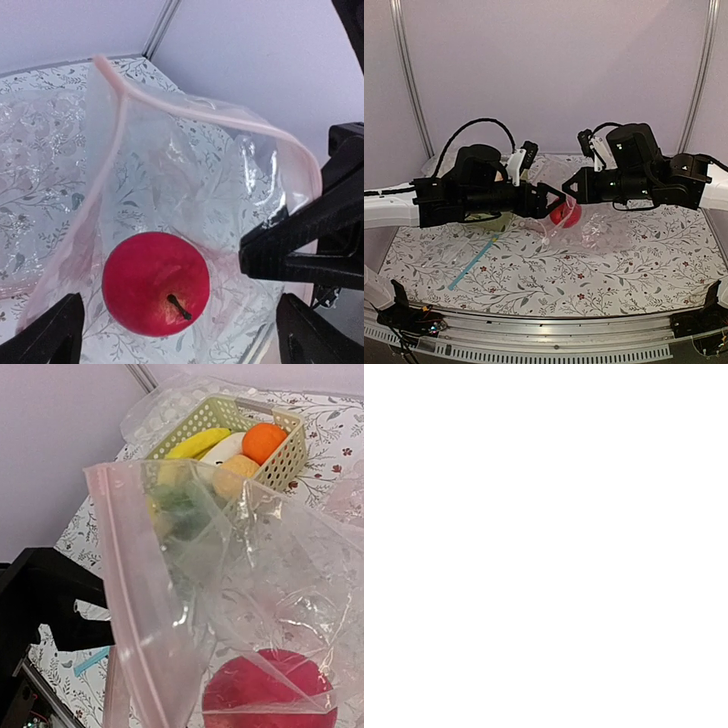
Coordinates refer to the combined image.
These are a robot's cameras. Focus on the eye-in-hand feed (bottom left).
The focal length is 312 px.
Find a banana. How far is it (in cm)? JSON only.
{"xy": [199, 441], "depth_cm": 48.1}
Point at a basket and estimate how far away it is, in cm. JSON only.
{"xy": [284, 460], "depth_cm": 39.1}
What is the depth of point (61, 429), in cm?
64.8
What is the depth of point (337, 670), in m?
0.276
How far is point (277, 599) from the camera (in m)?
0.339
